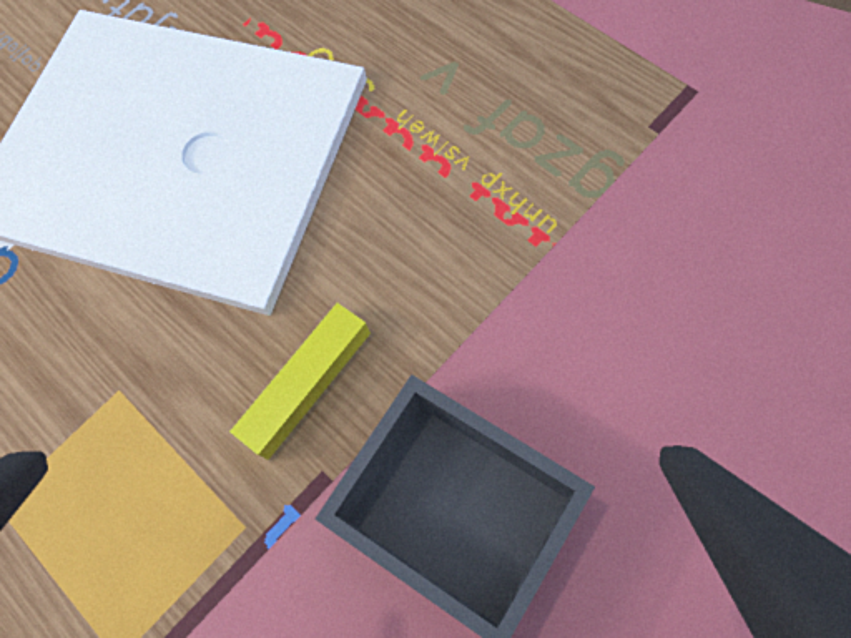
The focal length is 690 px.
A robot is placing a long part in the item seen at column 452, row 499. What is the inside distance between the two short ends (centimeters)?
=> 7.0
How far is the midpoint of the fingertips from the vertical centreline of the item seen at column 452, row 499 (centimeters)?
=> 1.2
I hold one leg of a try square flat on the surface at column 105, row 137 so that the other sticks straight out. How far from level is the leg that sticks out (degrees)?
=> 90
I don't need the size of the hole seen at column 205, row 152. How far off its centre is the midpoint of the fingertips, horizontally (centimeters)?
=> 21.2
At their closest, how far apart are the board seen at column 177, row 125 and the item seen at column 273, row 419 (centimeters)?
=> 2.8
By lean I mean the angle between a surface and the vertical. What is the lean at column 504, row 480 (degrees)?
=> 90
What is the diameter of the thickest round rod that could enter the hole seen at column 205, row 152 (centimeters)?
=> 2.4
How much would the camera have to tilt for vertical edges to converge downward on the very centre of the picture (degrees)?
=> 21
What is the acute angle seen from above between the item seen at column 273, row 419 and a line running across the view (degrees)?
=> 53
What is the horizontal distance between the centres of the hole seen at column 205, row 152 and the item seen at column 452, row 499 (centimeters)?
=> 21.1
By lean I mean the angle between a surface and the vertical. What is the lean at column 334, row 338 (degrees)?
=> 90
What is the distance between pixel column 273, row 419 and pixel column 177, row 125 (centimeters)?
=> 16.6
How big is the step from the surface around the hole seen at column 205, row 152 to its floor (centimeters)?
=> 0.3
